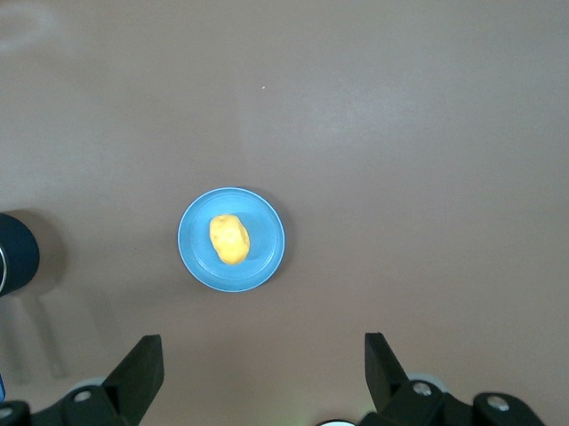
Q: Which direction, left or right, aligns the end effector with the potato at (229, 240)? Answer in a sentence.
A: The lateral correction needed for the potato at (229, 240) is to the left.
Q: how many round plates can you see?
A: There is one round plate.
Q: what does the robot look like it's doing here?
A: It looks like a pick-and-place task with the yellow item and the blue plate.
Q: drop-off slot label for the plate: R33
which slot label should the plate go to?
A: Slot R33
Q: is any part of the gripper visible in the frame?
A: Yes, its black fingers show at the bottom edge.
